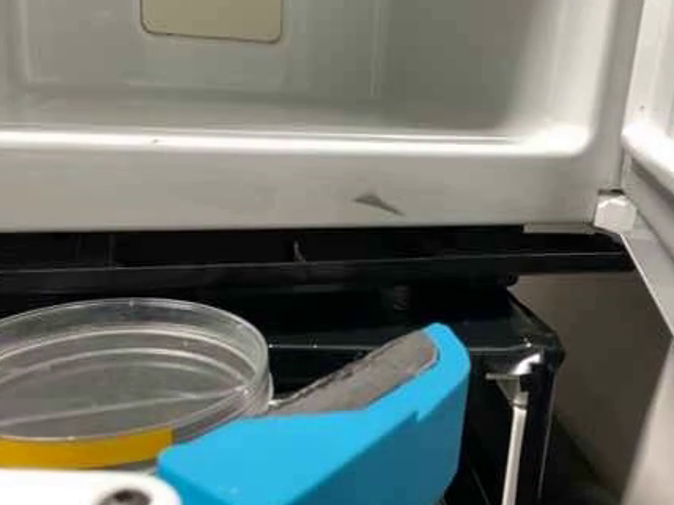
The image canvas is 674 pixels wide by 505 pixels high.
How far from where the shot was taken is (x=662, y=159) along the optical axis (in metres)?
0.184

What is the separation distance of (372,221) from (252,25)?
0.286 m

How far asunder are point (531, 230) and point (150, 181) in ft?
0.519

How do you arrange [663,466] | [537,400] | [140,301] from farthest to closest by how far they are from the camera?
[663,466]
[537,400]
[140,301]

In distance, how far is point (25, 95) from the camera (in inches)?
18.67

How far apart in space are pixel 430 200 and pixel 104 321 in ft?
0.438

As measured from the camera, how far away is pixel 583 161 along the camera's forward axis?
11.66 inches

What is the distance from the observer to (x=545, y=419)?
0.916 feet

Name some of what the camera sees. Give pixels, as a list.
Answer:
- yellow strip (68, 449)

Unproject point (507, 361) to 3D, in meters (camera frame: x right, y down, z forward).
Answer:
(0.065, 0.041, 0.269)

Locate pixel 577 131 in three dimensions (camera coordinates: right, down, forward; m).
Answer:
(0.101, -0.051, 0.300)

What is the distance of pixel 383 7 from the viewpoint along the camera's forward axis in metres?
0.526

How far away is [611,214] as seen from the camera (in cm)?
29.7

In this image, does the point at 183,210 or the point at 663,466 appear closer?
the point at 183,210

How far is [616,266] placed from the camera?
307 millimetres

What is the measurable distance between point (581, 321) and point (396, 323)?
174 millimetres

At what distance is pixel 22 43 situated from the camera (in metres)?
0.472

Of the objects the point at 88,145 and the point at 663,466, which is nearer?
the point at 88,145
